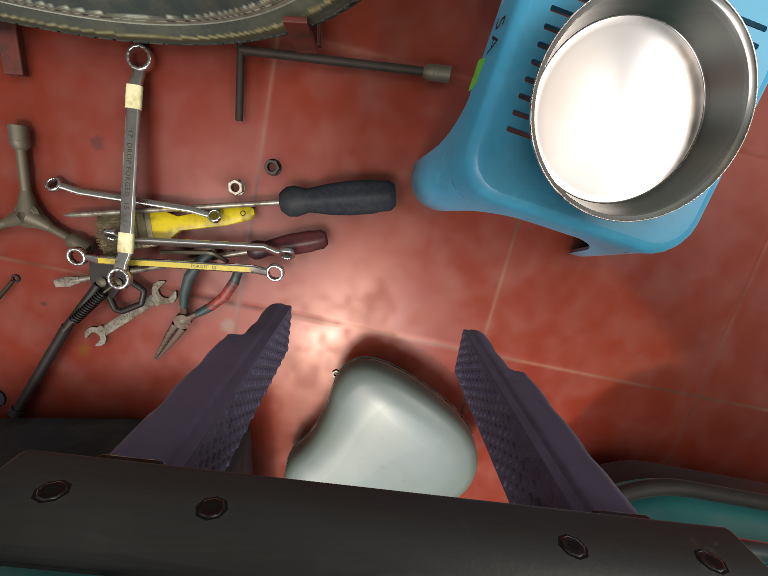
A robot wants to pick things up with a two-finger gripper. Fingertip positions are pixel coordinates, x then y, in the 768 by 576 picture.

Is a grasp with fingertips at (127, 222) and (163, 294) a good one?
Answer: No

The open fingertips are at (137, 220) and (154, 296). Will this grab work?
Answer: No

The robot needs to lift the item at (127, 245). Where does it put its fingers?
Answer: [[179, 271], [181, 228]]

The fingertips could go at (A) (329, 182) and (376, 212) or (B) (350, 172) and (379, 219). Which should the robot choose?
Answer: B

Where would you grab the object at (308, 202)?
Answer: [[337, 171], [340, 223]]

